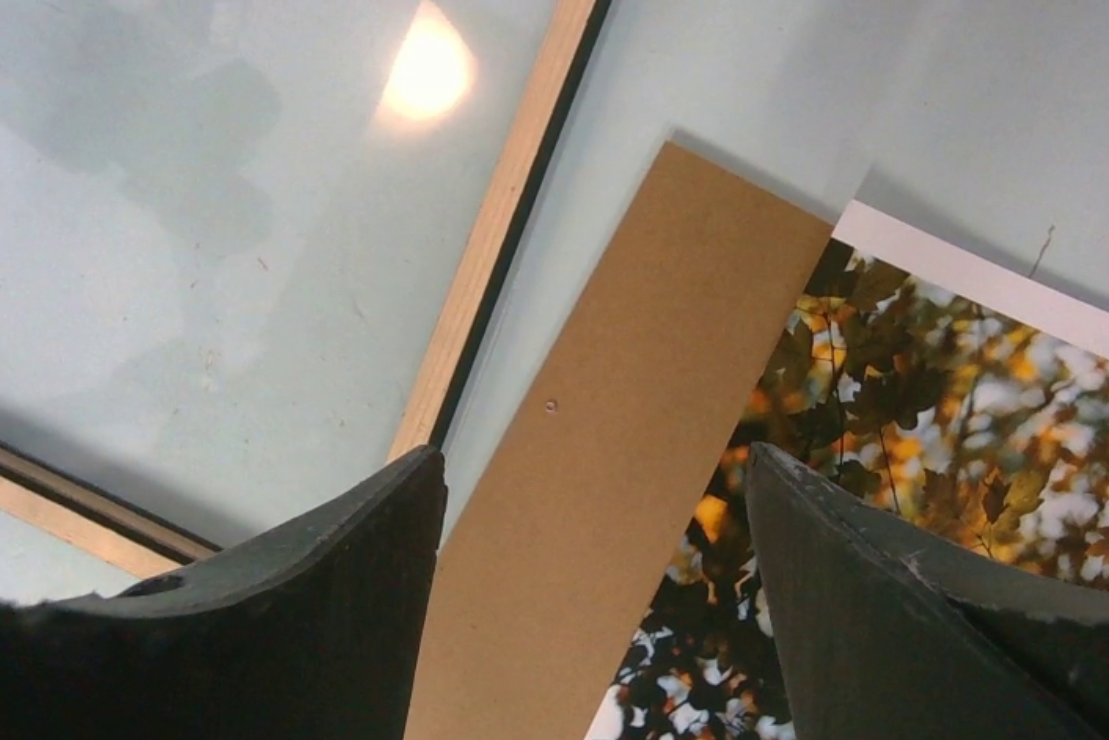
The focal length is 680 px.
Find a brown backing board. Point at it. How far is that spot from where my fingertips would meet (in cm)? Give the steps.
Where the fingertips would meet: pixel (593, 458), depth ~ 14.9 cm
Brown backing board: pixel (592, 483), depth ~ 29.2 cm
Ahead = object depth - fingertip depth = 29.2 - 14.9 = 14.3 cm
Right of the fingertips ~ -0.1 cm
Down from the fingertips ~ 2.7 cm
Distance = sqrt(ahead**2 + right**2 + down**2) = sqrt(14.3**2 + (-0.1)**2 + 2.7**2) = 14.6 cm
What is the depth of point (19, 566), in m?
0.34
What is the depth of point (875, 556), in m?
0.09
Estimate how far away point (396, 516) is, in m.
0.11
